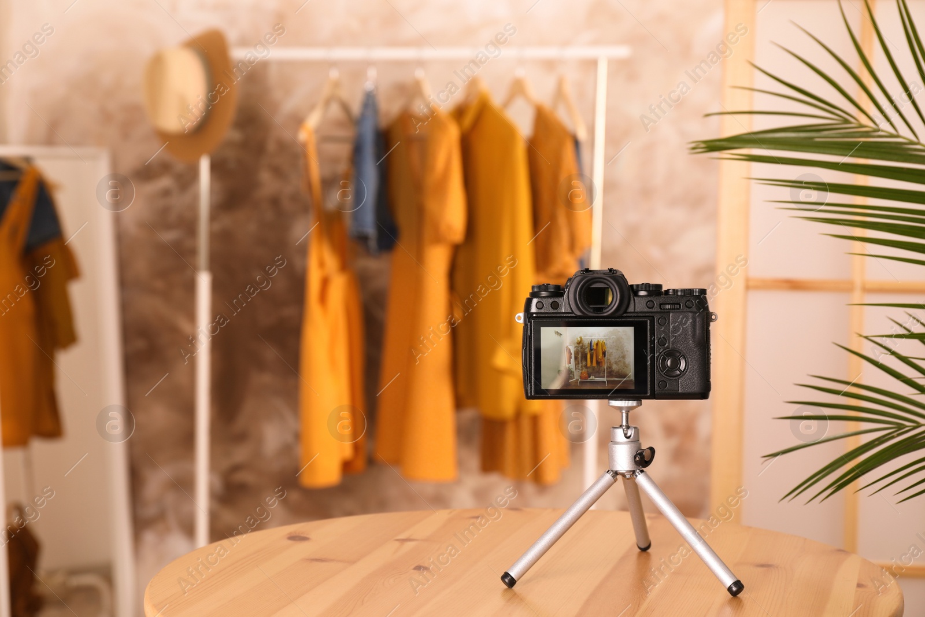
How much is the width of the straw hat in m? 0.31
